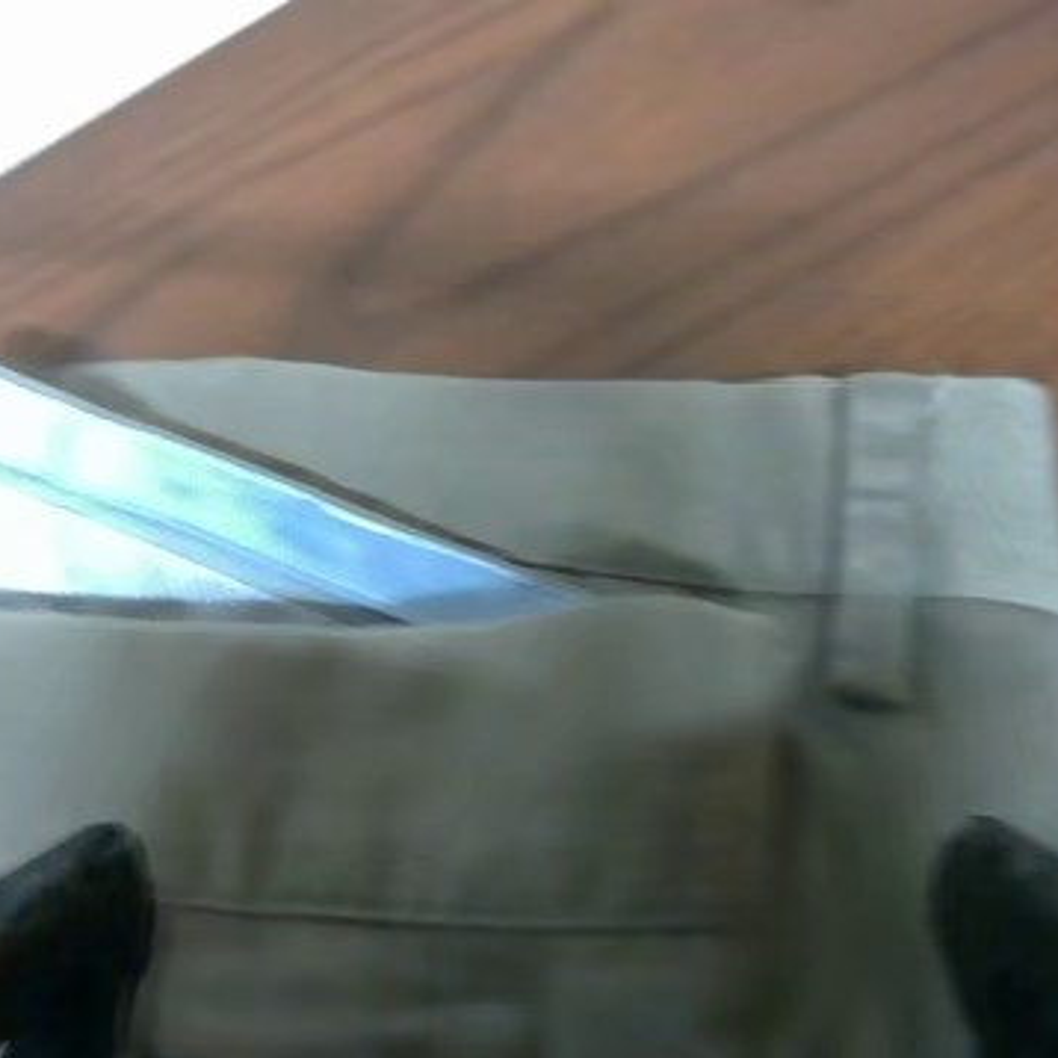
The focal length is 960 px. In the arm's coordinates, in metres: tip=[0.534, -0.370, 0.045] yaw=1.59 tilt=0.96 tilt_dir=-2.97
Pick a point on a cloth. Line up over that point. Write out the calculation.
Cloth: at (548, 837)
Spot straight below the gripper: (578, 902)
Error right in the picture: about -0.003 m
Error up in the picture: about 0.007 m
Picture right, in the arm's axes = (cos(yaw), sin(yaw)) = (cos(1.59), sin(1.59)) = (-0.019, 1.000)
Picture up, in the arm's axes = (-sin(yaw), cos(yaw)) = (-1.000, -0.019)
Move = error right * picture right + error up * picture up = -0.003 * (-0.019, 1.000) + 0.007 * (-1.000, -0.019) = (-0.007, -0.003) m
Target = tip + move = (0.534, -0.370) + (-0.007, -0.003) = (0.527, -0.373) m
Length of the move = sqrt((-0.007)^2 + (-0.003)^2) = 0.008 m
Lined up before the move (within 0.02 m)? 0.008 < 0.02, so yes
